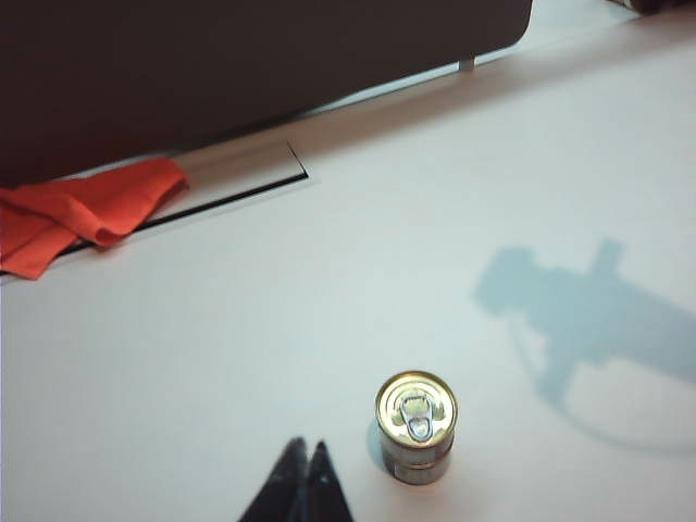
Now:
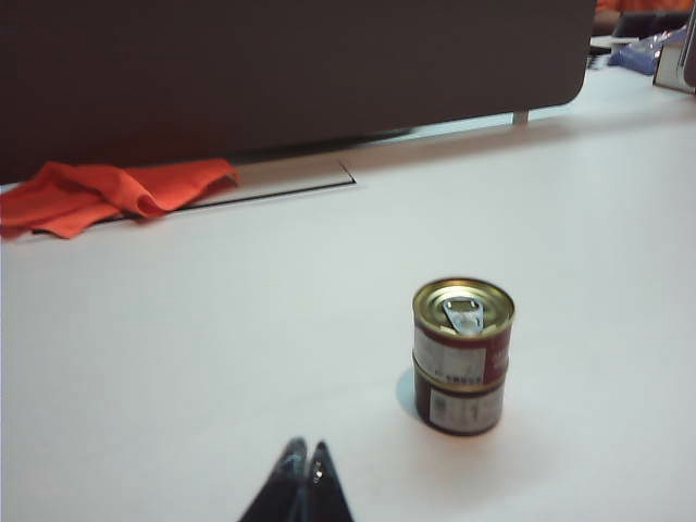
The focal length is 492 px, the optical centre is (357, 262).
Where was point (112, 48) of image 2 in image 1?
[28, 65]
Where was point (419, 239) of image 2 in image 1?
[374, 255]
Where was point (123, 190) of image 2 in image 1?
[77, 220]
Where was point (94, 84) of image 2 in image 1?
[17, 104]
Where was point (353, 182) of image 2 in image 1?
[305, 175]
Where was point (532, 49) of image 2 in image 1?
out of view
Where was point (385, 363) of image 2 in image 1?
[355, 414]
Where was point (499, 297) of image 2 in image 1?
[446, 396]
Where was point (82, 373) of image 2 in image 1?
[96, 450]
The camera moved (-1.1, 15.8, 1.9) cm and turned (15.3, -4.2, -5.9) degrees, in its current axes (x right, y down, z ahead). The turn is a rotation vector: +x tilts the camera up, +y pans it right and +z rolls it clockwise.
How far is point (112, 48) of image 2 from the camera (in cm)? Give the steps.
In image 1: (28, 65)
Lens distortion: small
Without the rotation = (28, 65) rotated by (-15.3, 4.2, 5.9) degrees = (112, 184)
Disparity in y = 184 - 48 = 136 px
Pixels from centre = 184 - 262 = -78 px
Depth = (focal length × move down - pixels from centre × move ahead) / disparity = (492 × 15.8 - (-78) × 1.9) / 136 = (7773.6 - (-148.2)) / 136 = 7921.8 / 136 = 58.2 cm
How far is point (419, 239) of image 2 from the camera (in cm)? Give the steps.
In image 1: (374, 255)
Lens distortion: small
Without the rotation = (374, 255) rotated by (-15.3, 4.2, 5.9) degrees = (405, 393)
Disparity in y = 393 - 239 = 154 px
Pixels from centre = 393 - 262 = 131 px
Depth = (focal length × move down - pixels from centre × move ahead) / disparity = (492 × 15.8 - 131 × 1.9) / 154 = (7773.6 - 248.9) / 154 = 7524.7 / 154 = 48.9 cm
